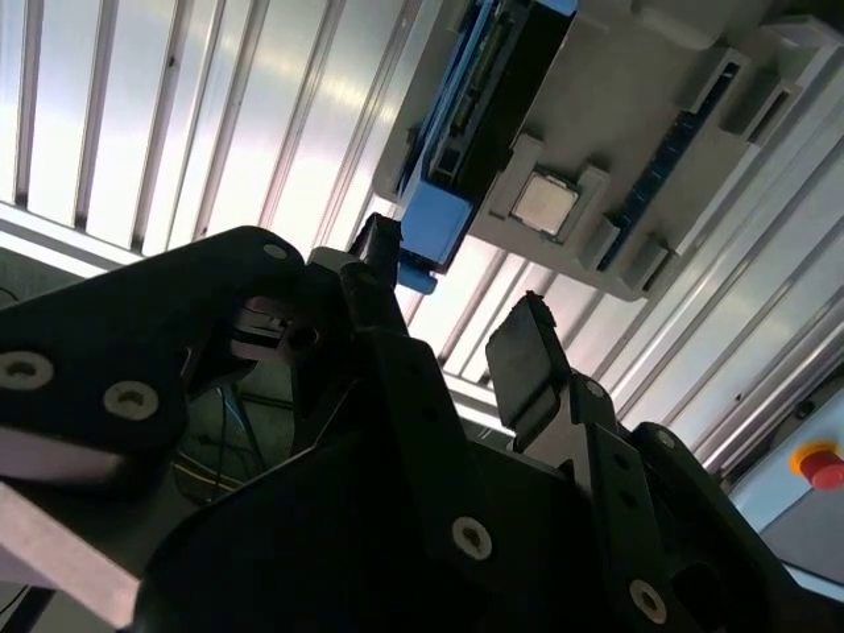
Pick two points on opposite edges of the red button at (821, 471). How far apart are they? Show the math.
Physical size ≈ 2.8 cm
Edge pixels: (821, 451), (821, 489)
Size in the image = 489 - 451 = 38 px
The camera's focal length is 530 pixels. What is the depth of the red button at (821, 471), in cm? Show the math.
Distance = focal length * physical size / size in the image = 530 * 2.8 / 38 = 39.1 cm
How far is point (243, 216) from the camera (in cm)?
36.2
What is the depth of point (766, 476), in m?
0.41
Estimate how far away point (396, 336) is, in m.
0.09
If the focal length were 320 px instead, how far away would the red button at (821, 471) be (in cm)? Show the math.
Distance = focal length * physical size / size in the image = 320 * 2.8 / 38 = 23.6 cm
